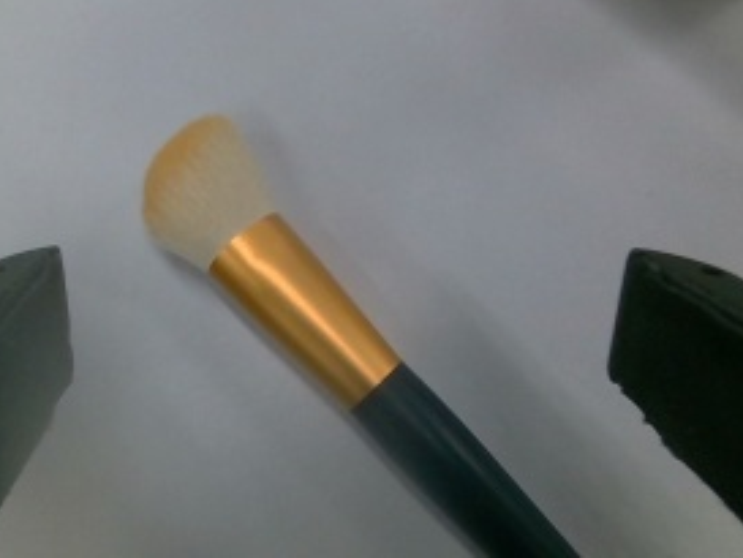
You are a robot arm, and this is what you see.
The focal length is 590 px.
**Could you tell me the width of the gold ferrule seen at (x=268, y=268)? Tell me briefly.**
Around 0.020 meters, I'd say.

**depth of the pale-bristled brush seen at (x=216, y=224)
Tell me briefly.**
Approximately 0.139 meters.

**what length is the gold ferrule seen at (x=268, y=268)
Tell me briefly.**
That's around 0.045 meters.

